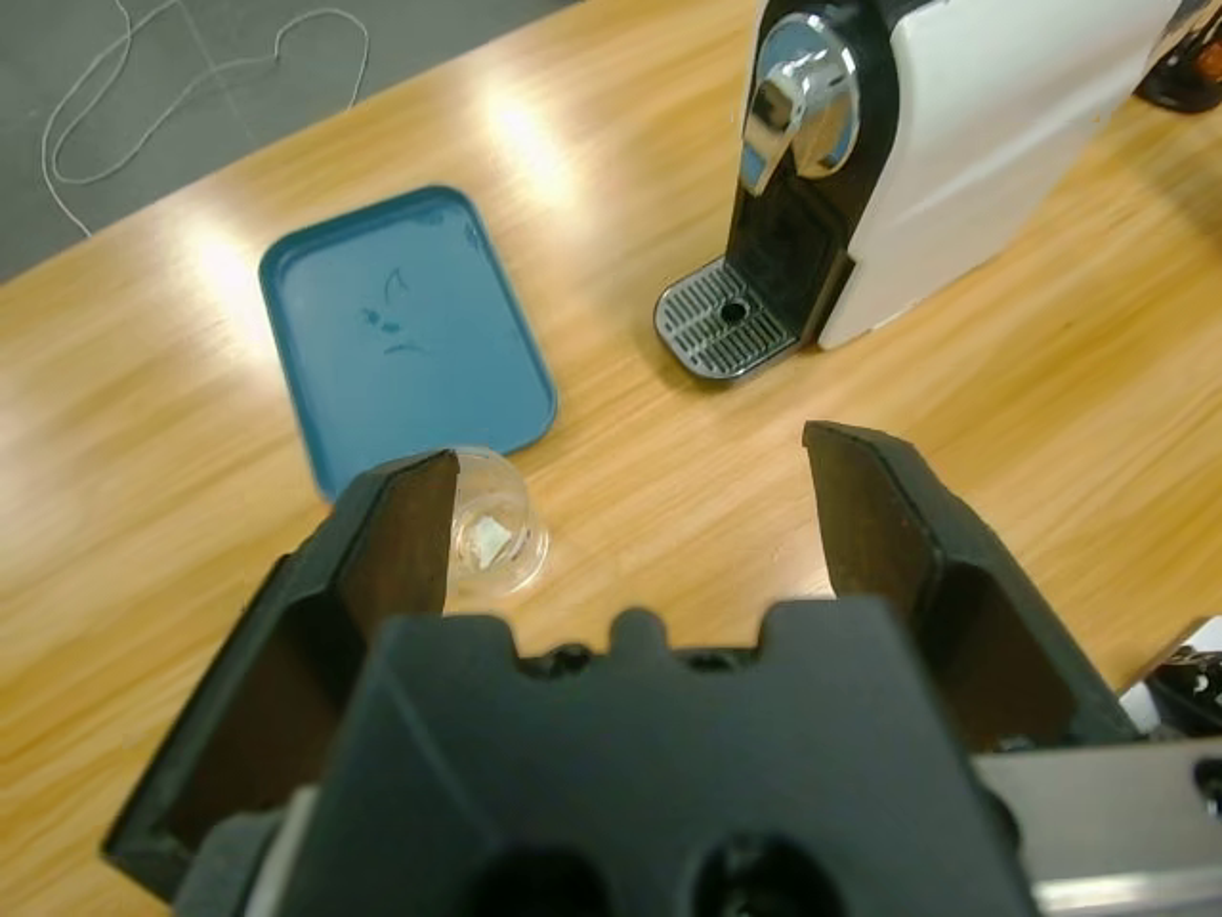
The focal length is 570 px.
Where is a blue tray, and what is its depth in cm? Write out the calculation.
Location: (409, 354)
Edge pixels: (286, 374), (518, 304)
Size in the image = √((518 - 286)² + (374 - 304)²) = 242 px
Physical size ≈ 17.4 cm
Depth = focal length × physical size / size in the image = 570 × 17.4 / 242 = 41.0 cm
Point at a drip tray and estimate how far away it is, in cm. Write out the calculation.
Location: (711, 319)
Edge pixels: (677, 282), (754, 367)
Size in the image = √((754 - 677)² + (367 - 282)²) = 115 px
Physical size ≈ 8.2 cm
Depth = focal length × physical size / size in the image = 570 × 8.2 / 115 = 40.6 cm
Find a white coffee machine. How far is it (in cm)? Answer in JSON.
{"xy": [909, 125], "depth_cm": 22.6}
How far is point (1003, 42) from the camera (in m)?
0.22
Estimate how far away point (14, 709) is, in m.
0.34
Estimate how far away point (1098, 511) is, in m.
0.36
